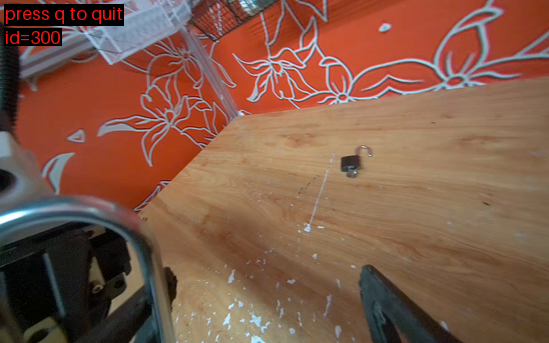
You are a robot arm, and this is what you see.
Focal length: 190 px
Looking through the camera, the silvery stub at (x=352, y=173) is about 33.3 centimetres away.
